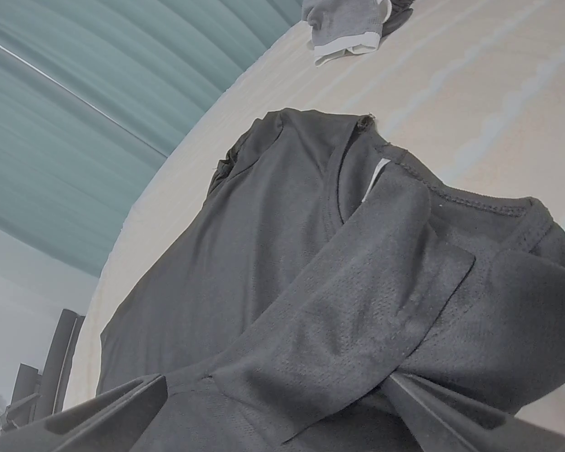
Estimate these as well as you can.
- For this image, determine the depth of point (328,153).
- 20.6 centimetres
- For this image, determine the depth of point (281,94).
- 42.1 centimetres
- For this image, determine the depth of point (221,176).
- 34.9 centimetres
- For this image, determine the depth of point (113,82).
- 116.0 centimetres
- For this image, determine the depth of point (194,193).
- 45.0 centimetres
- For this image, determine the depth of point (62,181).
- 138.5 centimetres
